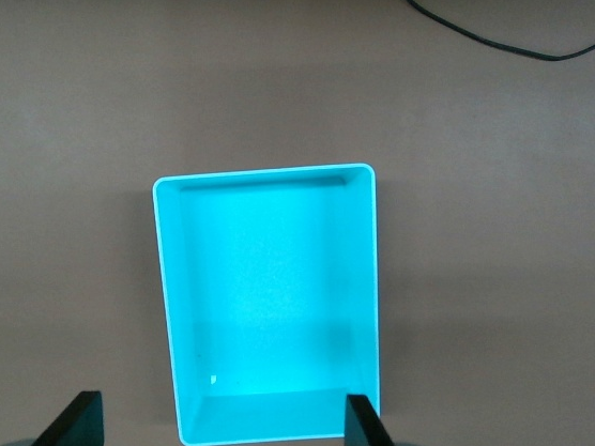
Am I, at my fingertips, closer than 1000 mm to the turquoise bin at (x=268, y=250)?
yes
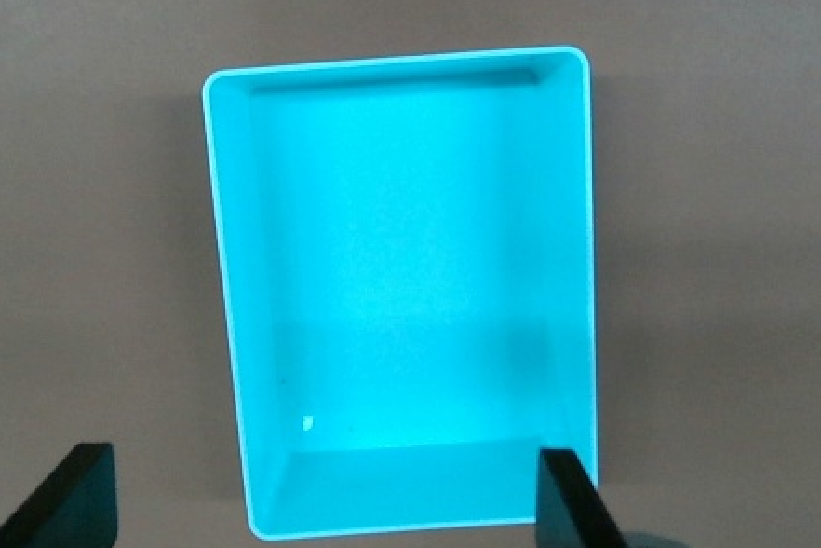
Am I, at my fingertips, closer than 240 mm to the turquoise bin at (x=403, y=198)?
no
